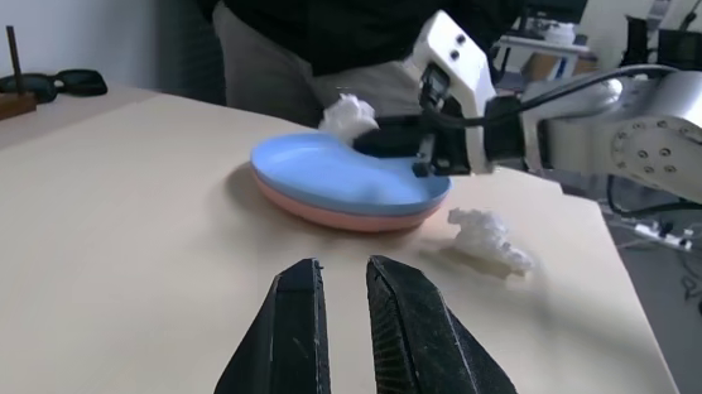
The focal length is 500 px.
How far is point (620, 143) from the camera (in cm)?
31.6
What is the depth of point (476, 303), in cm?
36.6
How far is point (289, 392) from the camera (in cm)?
6.2
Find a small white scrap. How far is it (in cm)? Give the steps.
Pixel: (481, 236)
Opposite edges: (484, 257), (499, 218)
Span in pixels = sqrt((499 - 484)**2 + (257 - 218)**2) = 42 px
Real span ~ 3.6 cm
Distance = focal length * real span / span in pixels = 500 * 3.6 / 42 = 42.9 cm
